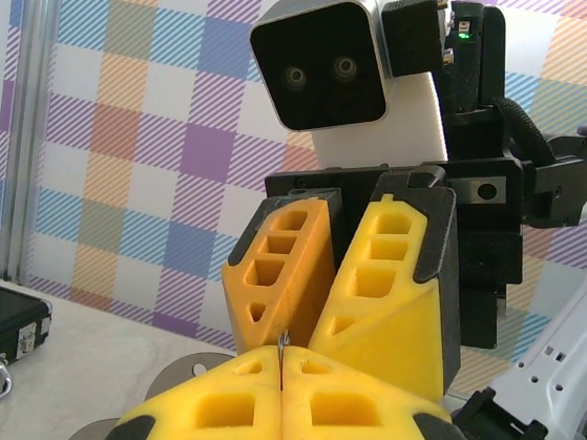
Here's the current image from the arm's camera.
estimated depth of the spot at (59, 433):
41.4 centimeters
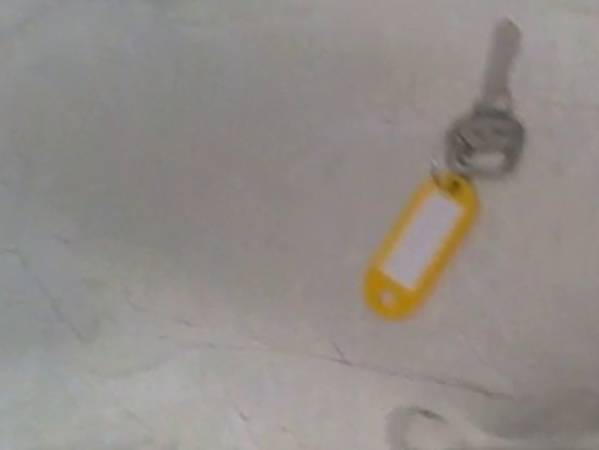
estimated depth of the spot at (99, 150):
36.2 centimeters
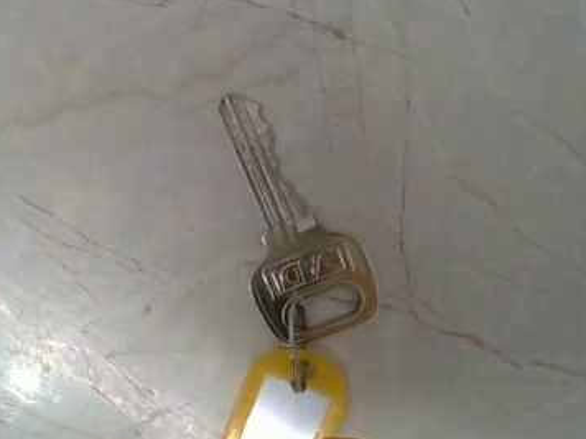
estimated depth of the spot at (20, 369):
14.0 centimeters
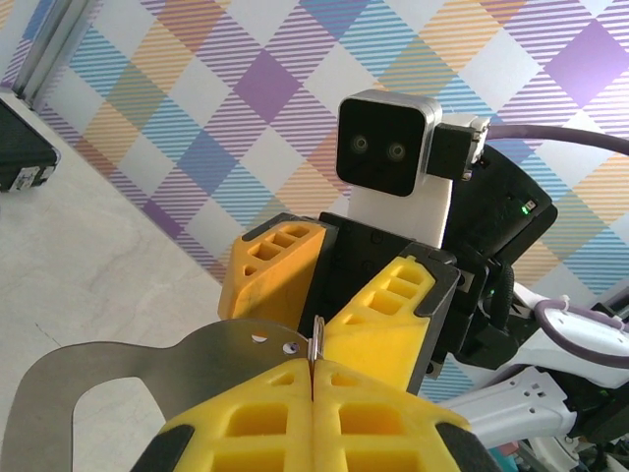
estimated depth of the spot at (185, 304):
57.7 centimeters
